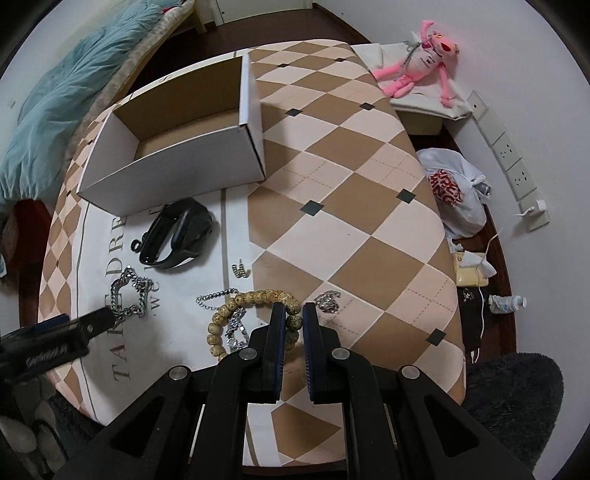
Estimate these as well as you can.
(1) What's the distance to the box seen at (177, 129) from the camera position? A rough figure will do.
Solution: 0.23 m
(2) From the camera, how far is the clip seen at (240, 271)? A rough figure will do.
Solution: 0.18 m
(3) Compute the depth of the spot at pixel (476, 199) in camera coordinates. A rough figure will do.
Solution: 0.46 m
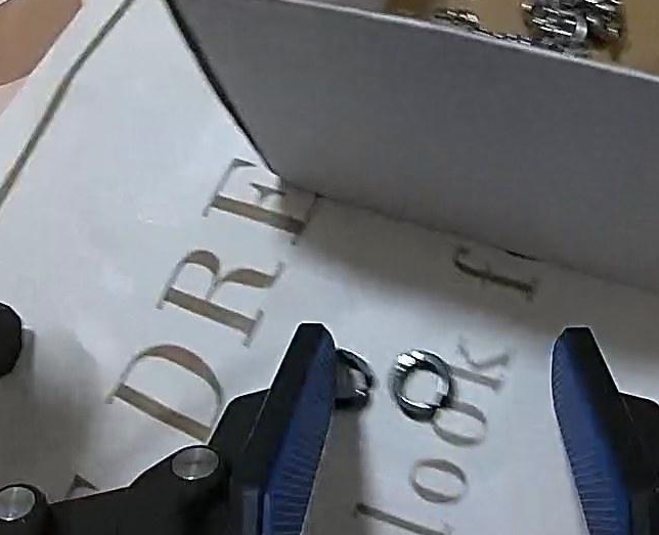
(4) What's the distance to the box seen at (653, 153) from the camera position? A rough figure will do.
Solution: 0.08 m
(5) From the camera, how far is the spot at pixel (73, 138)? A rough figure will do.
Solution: 0.18 m
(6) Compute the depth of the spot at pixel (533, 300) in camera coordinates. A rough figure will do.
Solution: 0.13 m
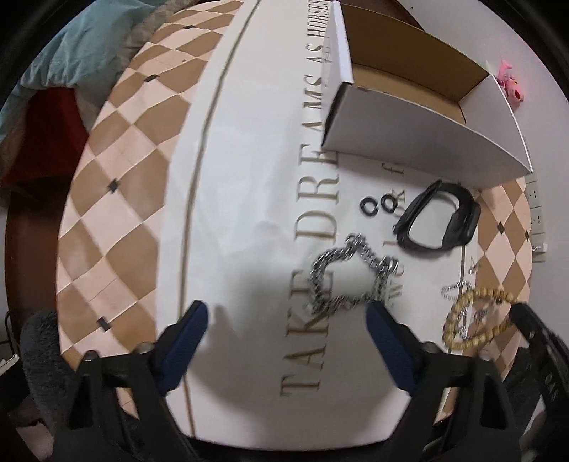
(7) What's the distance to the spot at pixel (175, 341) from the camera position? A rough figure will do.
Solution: 0.07 m
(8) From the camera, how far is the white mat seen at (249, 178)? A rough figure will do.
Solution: 0.14 m
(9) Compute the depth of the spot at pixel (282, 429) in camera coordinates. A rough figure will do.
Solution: 0.13 m
